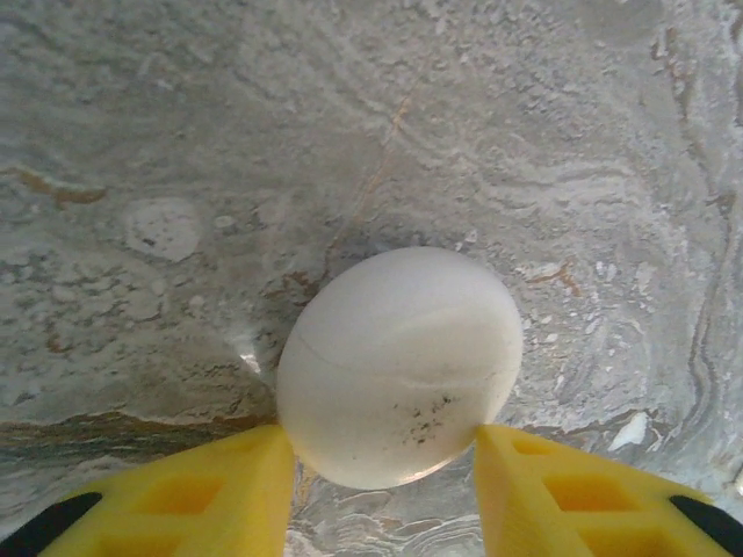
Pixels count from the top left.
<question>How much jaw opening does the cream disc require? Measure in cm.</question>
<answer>4.7 cm</answer>
